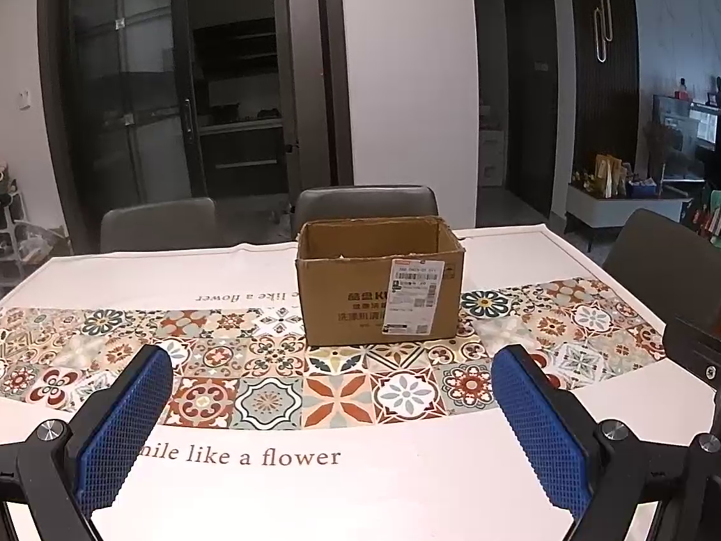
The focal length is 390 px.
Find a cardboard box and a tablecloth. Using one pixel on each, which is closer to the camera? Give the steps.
Cardboard box: at (379, 282), depth ≈ 52.9 cm
Tablecloth: at (273, 506), depth ≈ 32.9 cm
Depths: 32.9 < 52.9
Closer: tablecloth
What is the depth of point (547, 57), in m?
2.573
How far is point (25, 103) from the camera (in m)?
1.516
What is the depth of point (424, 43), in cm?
149.7
